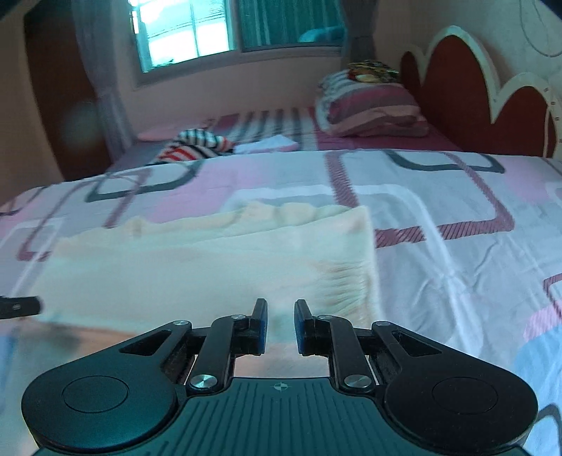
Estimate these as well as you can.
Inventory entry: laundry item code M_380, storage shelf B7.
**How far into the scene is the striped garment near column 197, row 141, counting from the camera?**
86.5 cm

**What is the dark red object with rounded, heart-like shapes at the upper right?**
A headboard

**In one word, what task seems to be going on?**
Folding

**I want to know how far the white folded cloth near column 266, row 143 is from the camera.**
106.8 cm

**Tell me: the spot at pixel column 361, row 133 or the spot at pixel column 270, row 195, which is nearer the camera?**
The spot at pixel column 270, row 195

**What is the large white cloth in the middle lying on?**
A patterned sheet

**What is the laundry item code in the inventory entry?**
M_380

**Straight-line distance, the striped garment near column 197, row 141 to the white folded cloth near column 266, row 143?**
32.1 cm

